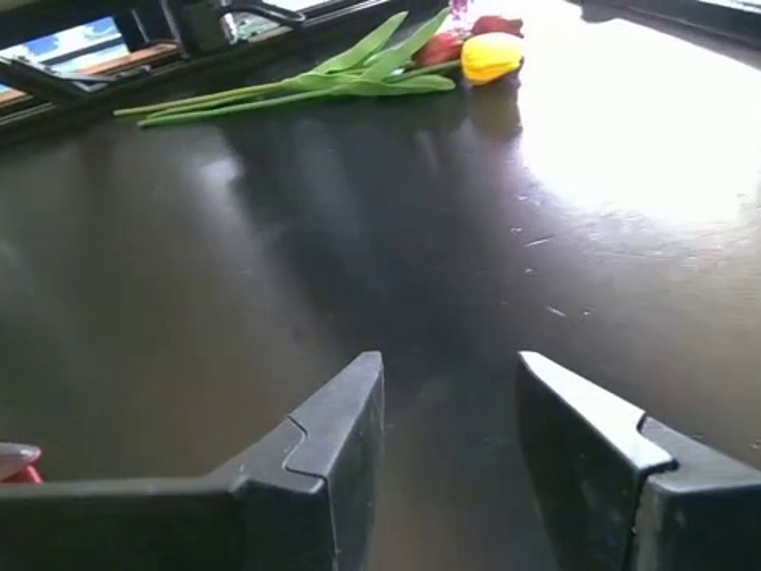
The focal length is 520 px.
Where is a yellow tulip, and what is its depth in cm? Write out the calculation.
Position in the image: (493, 49)
Edges: (462, 58), (522, 58)
Apparent span = 522 - 462 = 60 px
Real span ≈ 4.8 cm
Depth = focal length · real span / apparent span = 520 · 4.8 / 60 = 41.6 cm
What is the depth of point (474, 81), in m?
0.409
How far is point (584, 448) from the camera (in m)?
0.075
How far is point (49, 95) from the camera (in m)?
0.462
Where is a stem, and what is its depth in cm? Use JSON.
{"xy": [167, 119], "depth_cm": 44.9}
